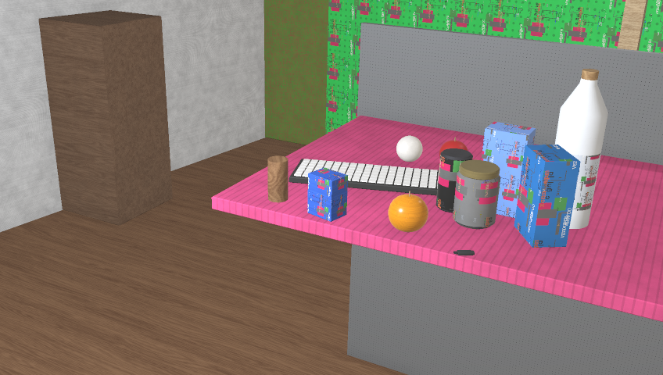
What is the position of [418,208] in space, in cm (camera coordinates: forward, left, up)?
(133.1, -16.5, -3.9)

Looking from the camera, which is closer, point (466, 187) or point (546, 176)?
point (546, 176)

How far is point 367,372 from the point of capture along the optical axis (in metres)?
2.368

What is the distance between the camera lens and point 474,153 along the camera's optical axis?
182.3 centimetres

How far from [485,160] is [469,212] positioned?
0.420 ft

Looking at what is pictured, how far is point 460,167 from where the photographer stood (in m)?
1.373

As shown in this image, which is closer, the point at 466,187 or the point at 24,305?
the point at 466,187

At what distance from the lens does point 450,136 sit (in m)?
1.957

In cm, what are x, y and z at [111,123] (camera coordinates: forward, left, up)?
(320.1, 100.4, 29.1)

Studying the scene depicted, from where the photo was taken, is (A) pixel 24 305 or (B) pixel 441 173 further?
(A) pixel 24 305

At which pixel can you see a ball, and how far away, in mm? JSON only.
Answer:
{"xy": [409, 148], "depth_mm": 1710}

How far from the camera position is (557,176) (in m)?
1.268

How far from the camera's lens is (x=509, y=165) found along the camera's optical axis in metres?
1.413

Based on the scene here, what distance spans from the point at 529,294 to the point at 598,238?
735 mm

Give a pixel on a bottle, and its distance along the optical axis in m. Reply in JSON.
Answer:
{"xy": [583, 140], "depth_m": 1.333}

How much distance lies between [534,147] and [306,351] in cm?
139.4

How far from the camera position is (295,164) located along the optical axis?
170.9 cm

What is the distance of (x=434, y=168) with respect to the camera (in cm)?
171.0

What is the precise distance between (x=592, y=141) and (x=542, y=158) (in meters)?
0.138
